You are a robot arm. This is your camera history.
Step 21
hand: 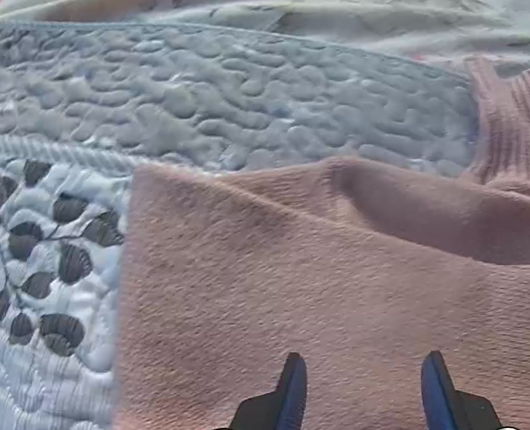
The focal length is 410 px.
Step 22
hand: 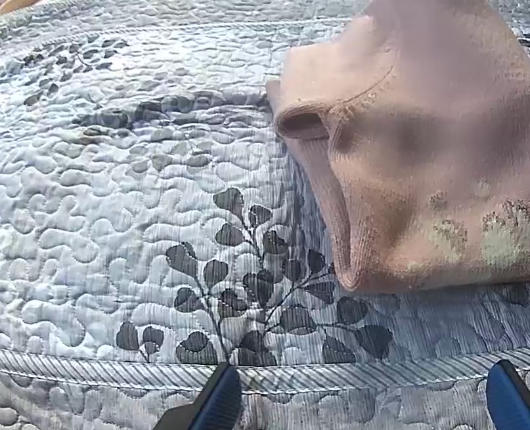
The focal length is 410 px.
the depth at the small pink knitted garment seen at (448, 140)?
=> 10.6 inches, roughly.
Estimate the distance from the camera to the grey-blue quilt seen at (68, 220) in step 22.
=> The camera is 12.9 inches from the grey-blue quilt seen at (68, 220) in step 22.
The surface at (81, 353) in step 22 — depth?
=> 10.1 inches.
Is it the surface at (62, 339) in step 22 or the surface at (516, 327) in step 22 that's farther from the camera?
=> The surface at (62, 339) in step 22 is the more distant one.
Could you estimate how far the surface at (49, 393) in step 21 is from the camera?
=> About 5.8 inches.
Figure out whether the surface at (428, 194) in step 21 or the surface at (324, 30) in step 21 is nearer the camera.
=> Going with the surface at (428, 194) in step 21.
